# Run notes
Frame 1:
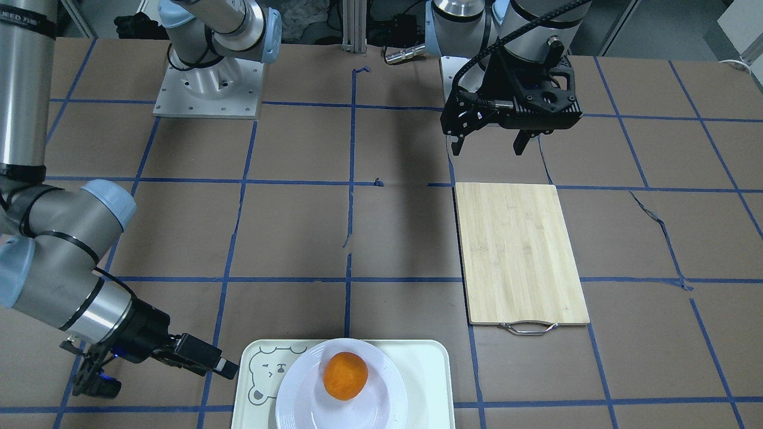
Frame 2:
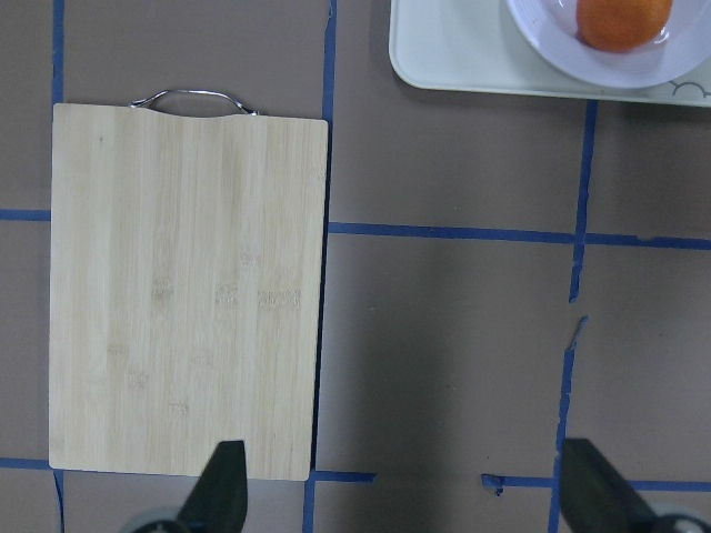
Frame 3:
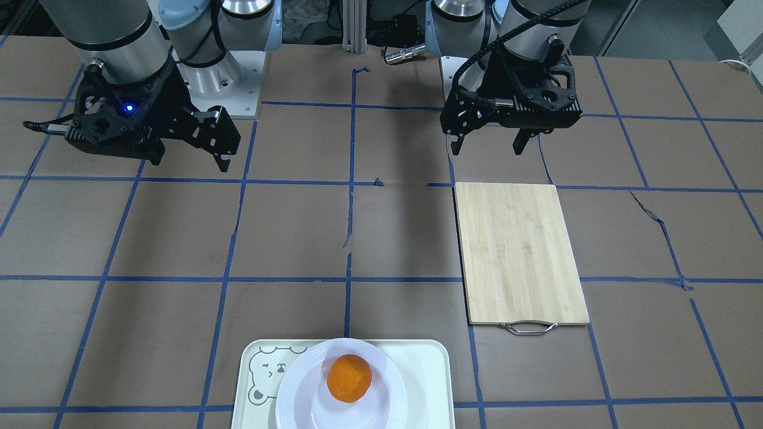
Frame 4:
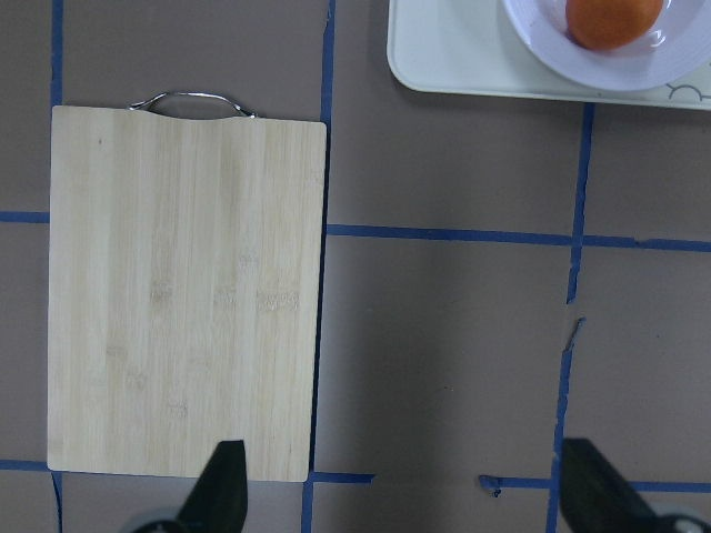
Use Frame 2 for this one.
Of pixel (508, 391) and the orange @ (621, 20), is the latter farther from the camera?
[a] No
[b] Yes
a

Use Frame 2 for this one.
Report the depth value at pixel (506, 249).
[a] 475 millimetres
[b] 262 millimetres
a

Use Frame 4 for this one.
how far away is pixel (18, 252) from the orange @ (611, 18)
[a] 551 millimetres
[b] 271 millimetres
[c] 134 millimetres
a

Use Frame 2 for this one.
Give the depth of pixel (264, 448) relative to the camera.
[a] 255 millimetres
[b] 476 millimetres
b

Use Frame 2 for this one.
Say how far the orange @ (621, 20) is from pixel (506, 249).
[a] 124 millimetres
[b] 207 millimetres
b

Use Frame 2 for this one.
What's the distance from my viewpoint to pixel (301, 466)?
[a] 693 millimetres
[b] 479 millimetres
b

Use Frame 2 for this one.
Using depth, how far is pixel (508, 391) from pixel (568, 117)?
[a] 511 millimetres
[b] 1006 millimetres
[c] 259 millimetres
c

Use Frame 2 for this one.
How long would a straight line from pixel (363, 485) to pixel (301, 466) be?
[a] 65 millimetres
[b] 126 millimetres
a

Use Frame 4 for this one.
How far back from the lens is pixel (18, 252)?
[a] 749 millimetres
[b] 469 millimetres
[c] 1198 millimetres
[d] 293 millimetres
b

